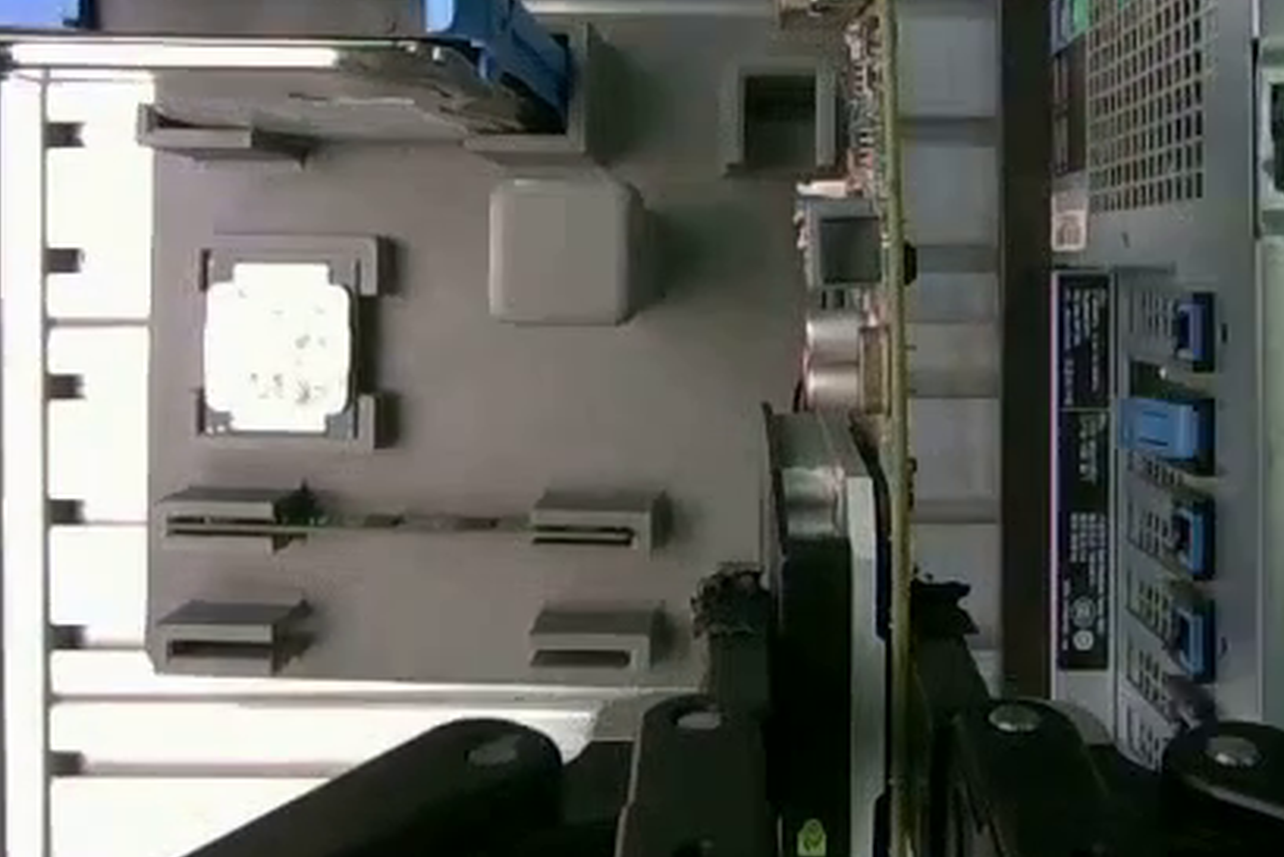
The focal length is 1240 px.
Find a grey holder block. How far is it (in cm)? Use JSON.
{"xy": [211, 638], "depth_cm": 36.3}
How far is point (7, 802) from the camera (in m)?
0.395
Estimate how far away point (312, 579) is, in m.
0.382
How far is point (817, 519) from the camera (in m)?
0.138
